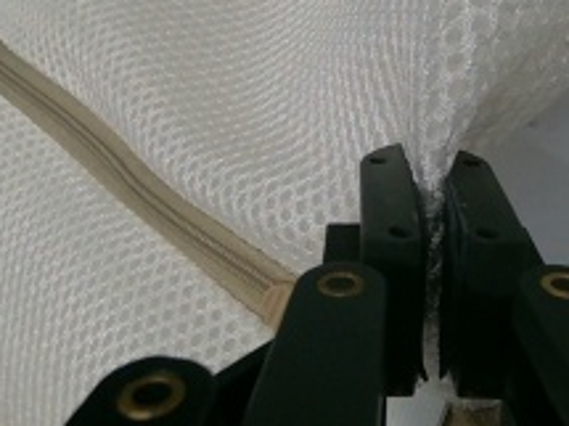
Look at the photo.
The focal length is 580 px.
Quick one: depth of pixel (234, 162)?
6.4 inches
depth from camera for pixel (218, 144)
6.6 inches
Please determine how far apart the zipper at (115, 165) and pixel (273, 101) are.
2.3 inches
